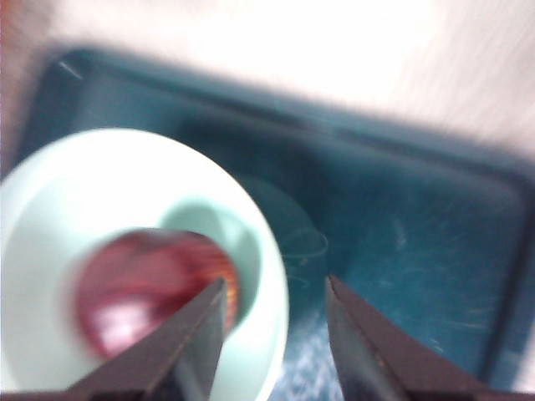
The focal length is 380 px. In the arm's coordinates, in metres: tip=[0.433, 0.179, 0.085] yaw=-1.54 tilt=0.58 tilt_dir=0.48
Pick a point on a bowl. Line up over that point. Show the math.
Bowl: pixel (99, 184)
Going straight down, the gripper lands at: (277, 289)
Gap right in the image ≈ -0.076 m
Gap up in the image ≈ 0.039 m
Image right, in the arm's axes = (cos(yaw), sin(yaw)) = (cos(-1.54), sin(-1.54)) = (0.031, -1.000)
Image up, in the arm's axes = (-sin(yaw), cos(yaw)) = (1.000, 0.031)
Move = gap right × image right + gap up × image up = -0.076 × (0.031, -1.000) + 0.039 × (1.000, 0.031) = (0.037, 0.077) m
Target = tip + move = (0.433, 0.179) + (0.037, 0.077) = (0.470, 0.256) m
Length of the move = √(0.037² + 0.077²) = 0.085 m
Lined up already (within 0.02 m)? 0.085 ≥ 0.02, so no
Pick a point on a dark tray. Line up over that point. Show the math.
Dark tray: pixel (419, 216)
Going straight down, the gripper lands at: (277, 289)
Gap right in the image ≈ 0.050 m
Gap up in the image ≈ 0.028 m
Image right, in the arm's axes = (cos(yaw), sin(yaw)) = (cos(-1.54), sin(-1.54)) = (0.031, -1.000)
Image up, in the arm's axes = (-sin(yaw), cos(yaw)) = (1.000, 0.031)
Move = gap right × image right + gap up × image up = 0.050 × (0.031, -1.000) + 0.028 × (1.000, 0.031) = (0.030, -0.049) m
Target = tip + move = (0.433, 0.179) + (0.030, -0.049) = (0.463, 0.130) m
Length of the move = √(0.030² + (-0.049)²) = 0.057 m
Lined up already (within 0.02 m)? 0.057 ≥ 0.02, so no
